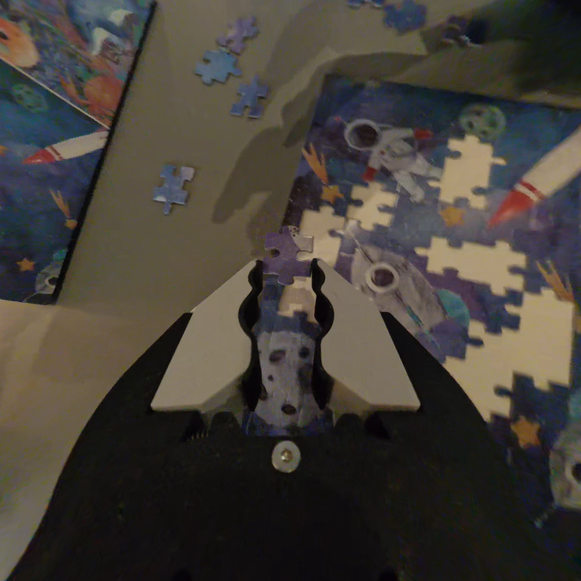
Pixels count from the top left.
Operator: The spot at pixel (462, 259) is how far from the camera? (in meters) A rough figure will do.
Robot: 0.17
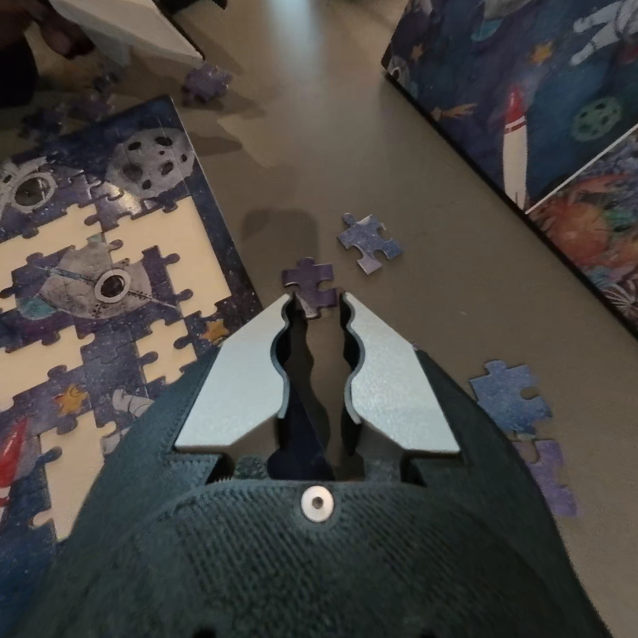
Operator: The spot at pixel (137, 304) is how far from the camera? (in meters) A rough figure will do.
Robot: 0.16
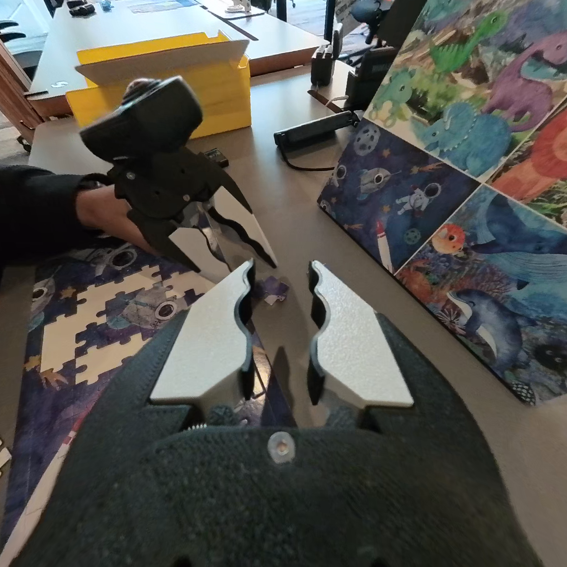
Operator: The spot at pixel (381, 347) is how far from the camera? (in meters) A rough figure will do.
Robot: 0.08
